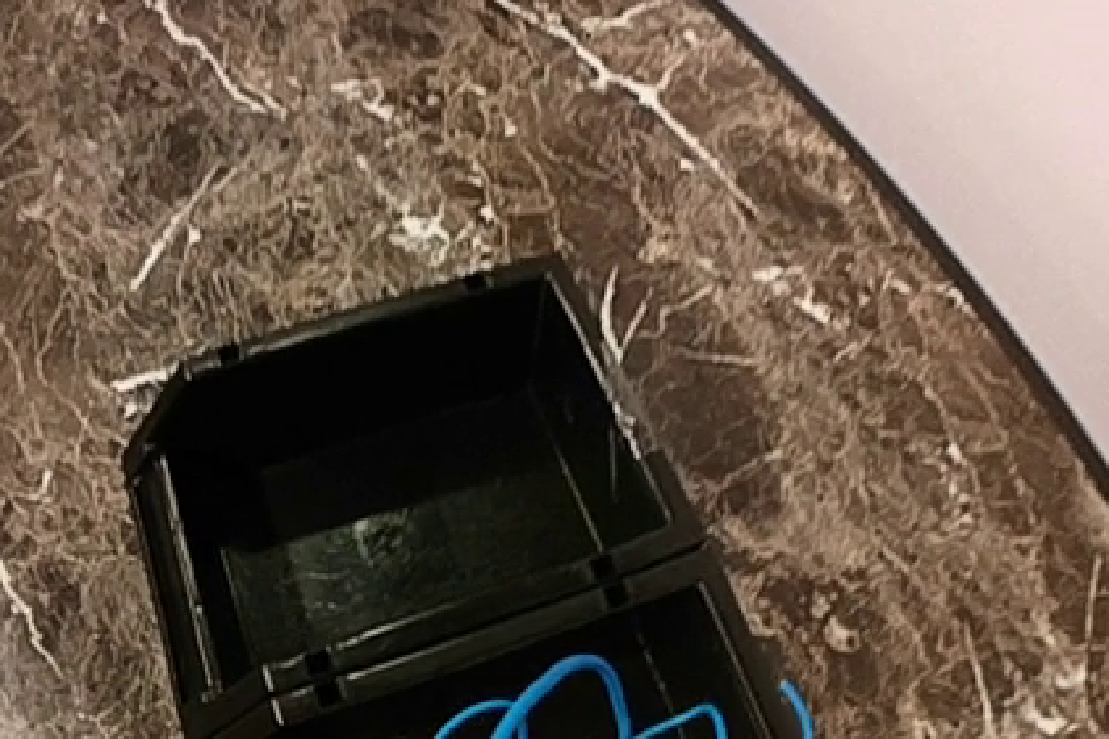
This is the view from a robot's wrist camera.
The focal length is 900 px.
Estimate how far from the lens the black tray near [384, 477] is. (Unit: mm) About 364mm.
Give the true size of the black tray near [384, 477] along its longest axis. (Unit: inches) About 6.9in.
